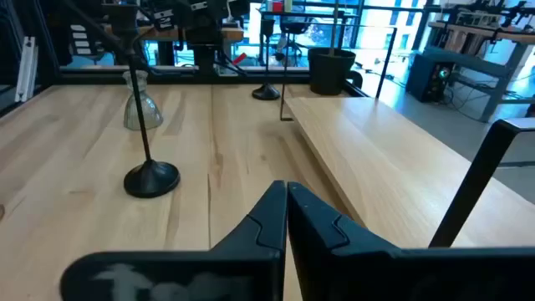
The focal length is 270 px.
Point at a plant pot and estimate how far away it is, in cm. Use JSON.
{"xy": [329, 67], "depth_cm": 66.4}
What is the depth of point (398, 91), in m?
3.696
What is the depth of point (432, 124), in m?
2.771
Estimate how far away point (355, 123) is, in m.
0.451
